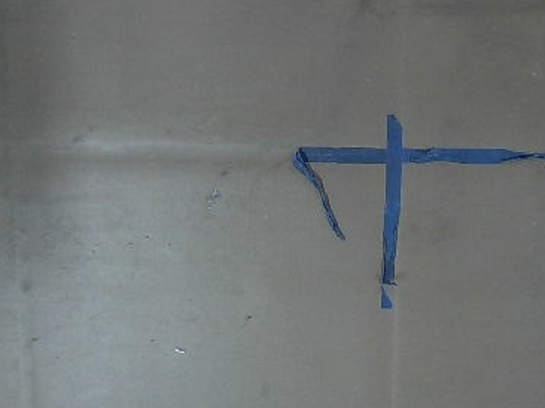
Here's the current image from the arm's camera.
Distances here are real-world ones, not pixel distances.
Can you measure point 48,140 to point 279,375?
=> 21.8 centimetres
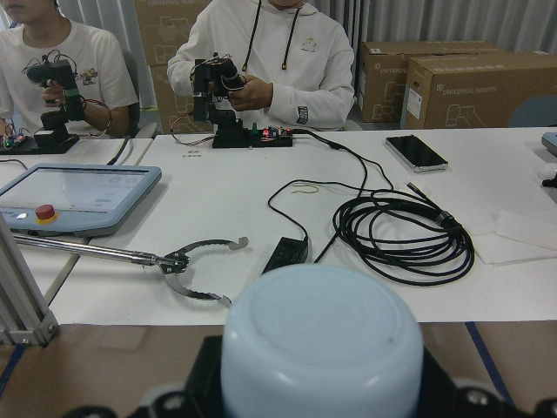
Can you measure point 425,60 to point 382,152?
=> 190.6 centimetres
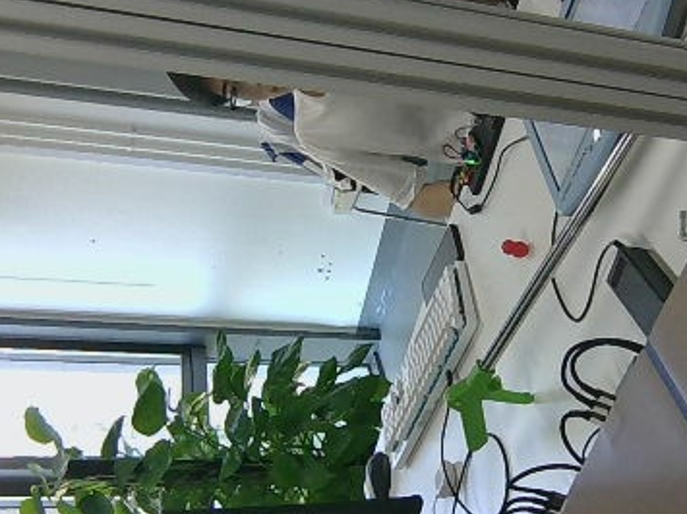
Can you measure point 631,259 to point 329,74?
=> 46.8 centimetres
